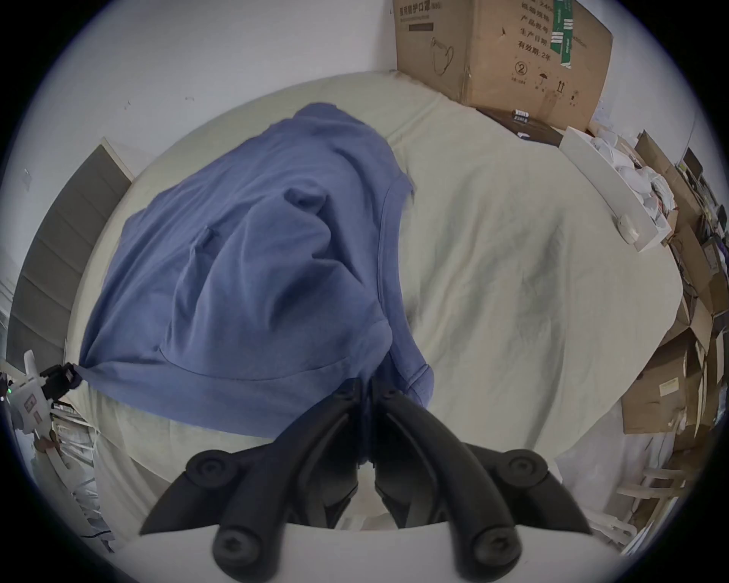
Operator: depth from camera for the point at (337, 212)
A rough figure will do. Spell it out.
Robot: Eighteen centimetres.
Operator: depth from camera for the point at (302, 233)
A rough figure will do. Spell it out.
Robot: Sixteen centimetres.
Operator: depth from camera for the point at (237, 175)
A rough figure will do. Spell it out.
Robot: Twenty-five centimetres.
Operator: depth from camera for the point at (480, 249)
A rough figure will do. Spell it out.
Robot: Seventeen centimetres.
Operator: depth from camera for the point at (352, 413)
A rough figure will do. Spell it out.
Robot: Eight centimetres.
